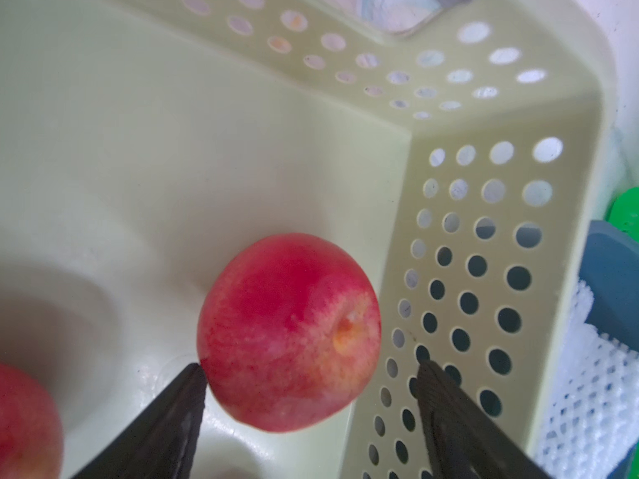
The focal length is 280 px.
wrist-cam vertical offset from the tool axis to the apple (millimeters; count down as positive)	-24
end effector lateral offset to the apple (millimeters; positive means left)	+7
